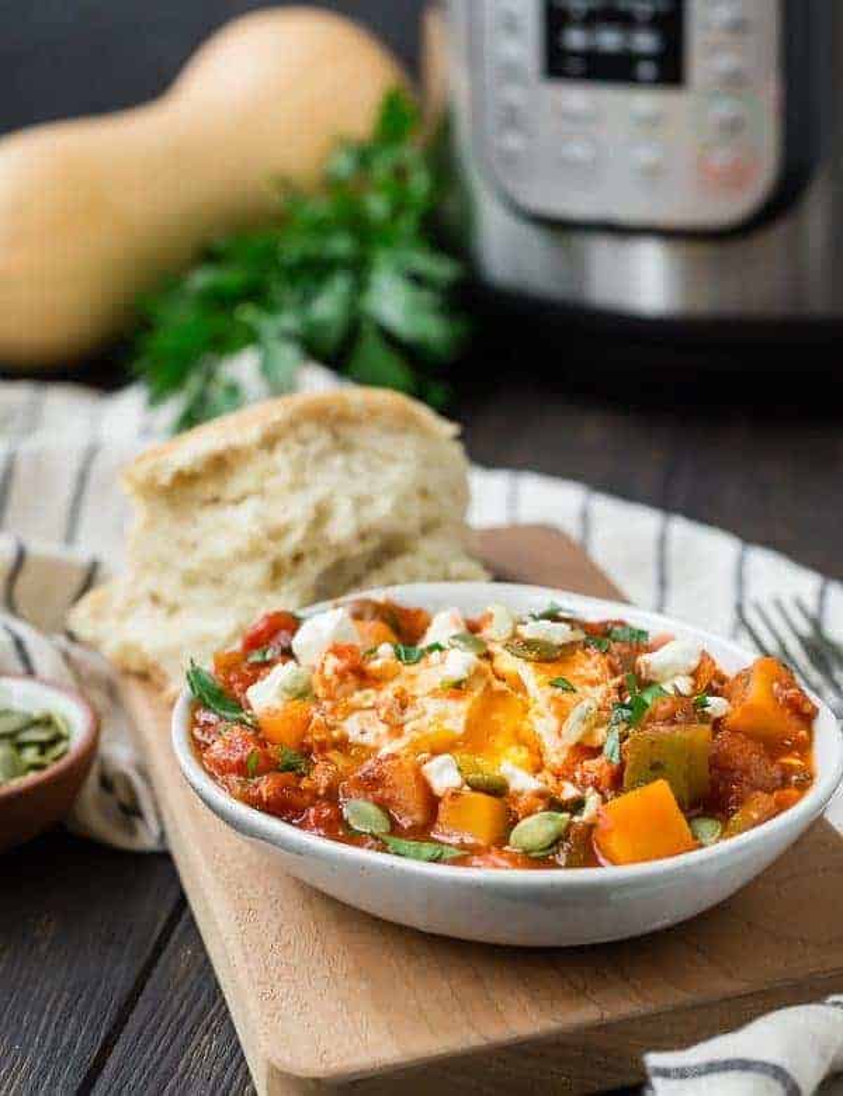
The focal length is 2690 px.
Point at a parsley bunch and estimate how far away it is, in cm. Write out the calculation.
Position in the image: (315, 287)
Opposite edges: (149, 391), (436, 203)
Apparent span = sqrt((436 - 149)^2 + (391 - 203)^2) = 343 px
True span: about 14.3 cm
Depth = focal length * true span / apparent span = 2690 * 14.3 / 343 = 112.1 cm
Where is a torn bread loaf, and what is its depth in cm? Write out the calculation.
Position in the image: (277, 523)
Opposite edges: (69, 618), (457, 441)
Apparent span = sqrt((457 - 69)^2 + (618 - 441)^2) = 426 px
True span: about 12.5 cm
Depth = focal length * true span / apparent span = 2690 * 12.5 / 426 = 78.9 cm
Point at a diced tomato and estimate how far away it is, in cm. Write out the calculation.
Position in the image: (394, 788)
Opposite edges: (354, 773), (434, 807)
Apparent span = sqrt((434 - 354)^2 + (807 - 773)^2) = 87 px
True span: about 2.0 cm
Depth = focal length * true span / apparent span = 2690 * 2.0 / 87 = 61.8 cm
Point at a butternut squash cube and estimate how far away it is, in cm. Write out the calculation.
Position in the image: (642, 826)
Opposite edges: (595, 836), (684, 818)
Apparent span = sqrt((684 - 595)^2 + (836 - 818)^2) = 91 px
True span: about 2.0 cm
Depth = focal length * true span / apparent span = 2690 * 2.0 / 91 = 59.1 cm
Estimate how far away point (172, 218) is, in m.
1.202
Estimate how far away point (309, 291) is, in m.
1.125
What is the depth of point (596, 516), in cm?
90.7
